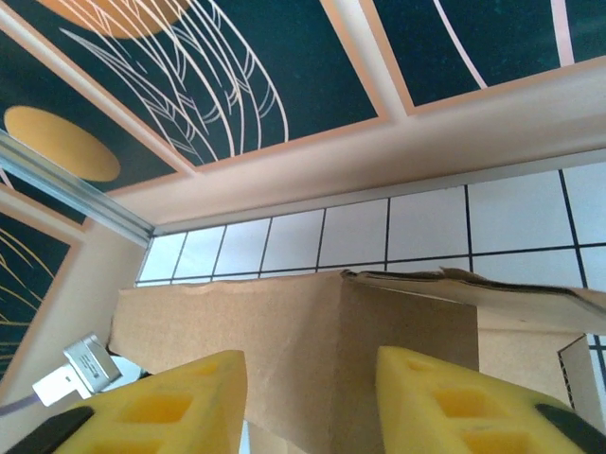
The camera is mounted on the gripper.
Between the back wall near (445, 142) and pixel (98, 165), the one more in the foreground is the back wall near (445, 142).
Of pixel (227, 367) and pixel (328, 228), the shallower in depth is pixel (227, 367).
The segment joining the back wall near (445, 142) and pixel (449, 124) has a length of 3 cm.
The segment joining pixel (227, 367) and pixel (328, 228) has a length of 47 cm.
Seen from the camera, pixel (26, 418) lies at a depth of 60 cm.
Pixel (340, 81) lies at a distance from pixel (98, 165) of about 46 cm.
